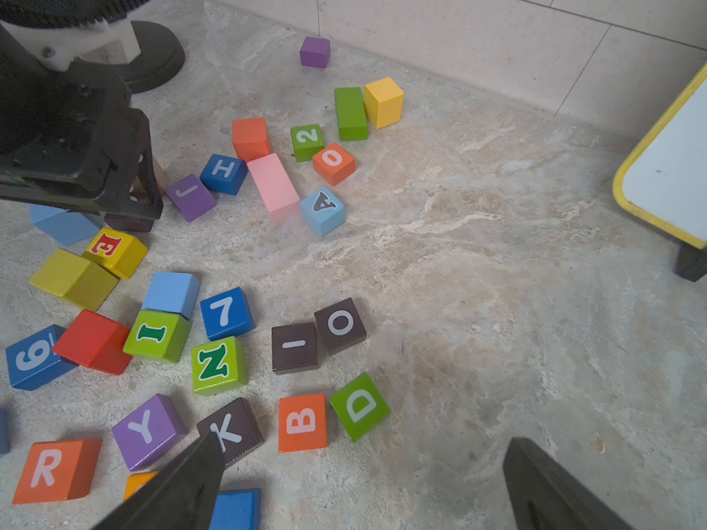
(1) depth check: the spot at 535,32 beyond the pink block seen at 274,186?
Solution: yes
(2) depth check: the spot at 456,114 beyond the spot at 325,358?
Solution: yes
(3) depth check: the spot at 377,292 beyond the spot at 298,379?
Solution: yes
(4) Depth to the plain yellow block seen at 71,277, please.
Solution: That's 0.217 m.
